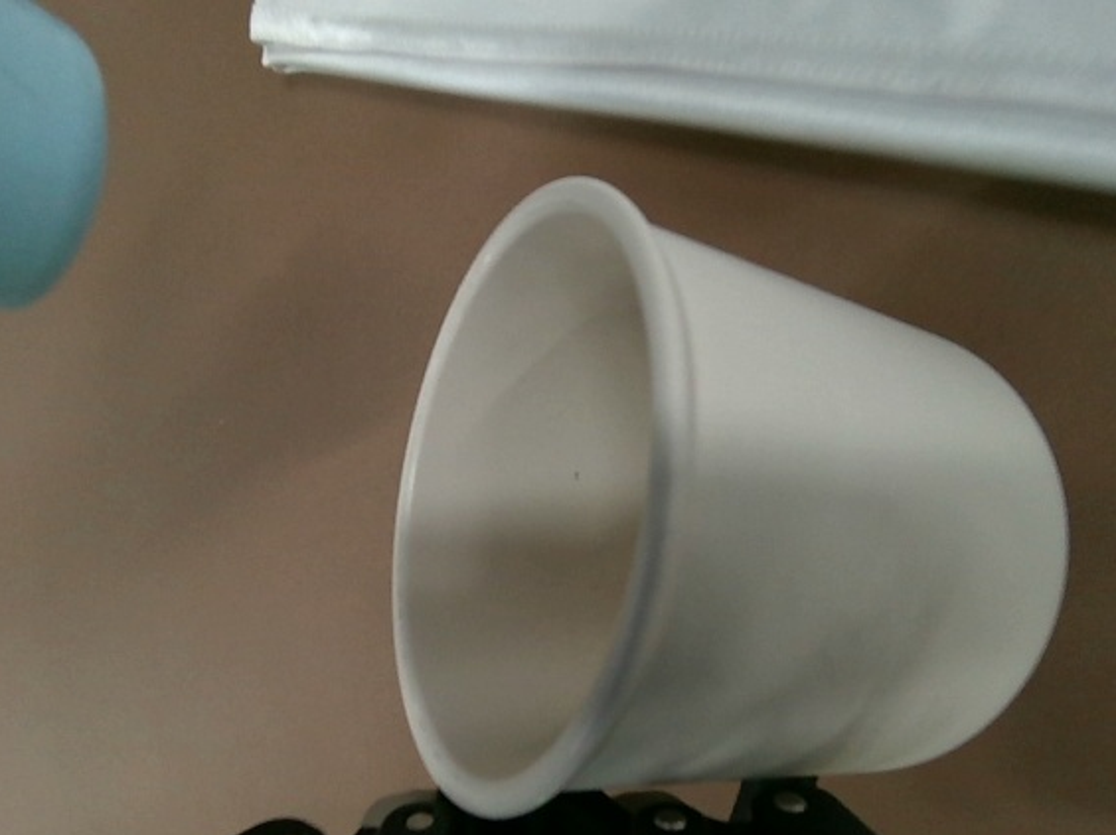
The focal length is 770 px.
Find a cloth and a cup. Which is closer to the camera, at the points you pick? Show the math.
Cloth: at (1053, 89), depth ≈ 14.8 cm
Cup: at (733, 528), depth ≈ 8.6 cm
Depths: 8.6 < 14.8
Closer: cup
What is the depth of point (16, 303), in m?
0.165
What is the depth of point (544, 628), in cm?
15.2
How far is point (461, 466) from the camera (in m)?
0.154
